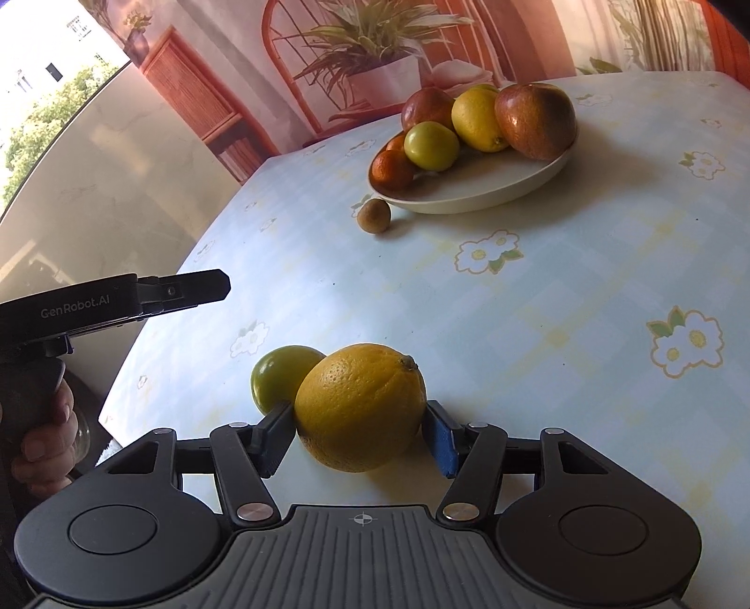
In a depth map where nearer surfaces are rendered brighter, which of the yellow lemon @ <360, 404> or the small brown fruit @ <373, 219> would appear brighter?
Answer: the yellow lemon
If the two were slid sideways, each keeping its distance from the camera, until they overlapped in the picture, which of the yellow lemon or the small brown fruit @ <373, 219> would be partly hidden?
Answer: the small brown fruit
